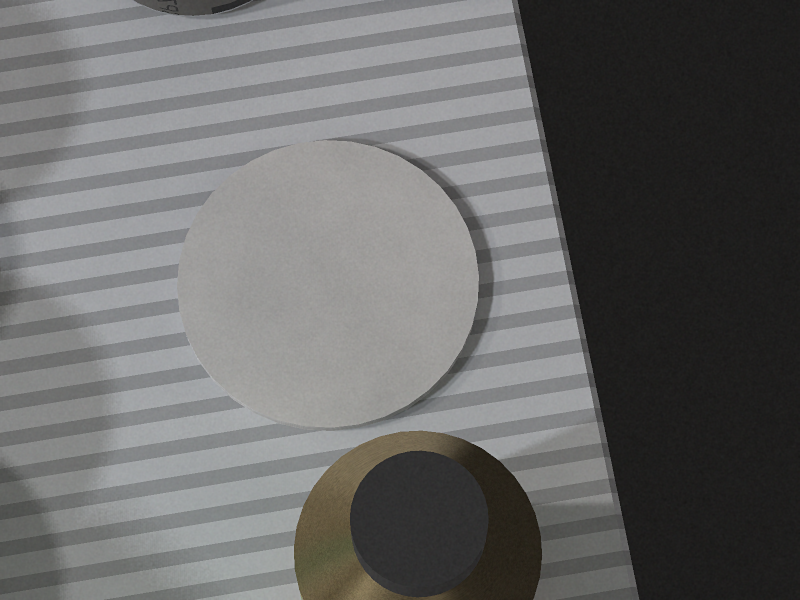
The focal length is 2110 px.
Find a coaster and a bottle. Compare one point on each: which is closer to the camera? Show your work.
Coaster: at (328, 285), depth ≈ 59.9 cm
Bottle: at (417, 525), depth ≈ 45.4 cm
Compare the depths: 45.4 < 59.9
Answer: bottle
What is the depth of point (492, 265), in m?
0.605
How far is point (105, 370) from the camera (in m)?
0.596
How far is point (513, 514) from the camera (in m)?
0.485
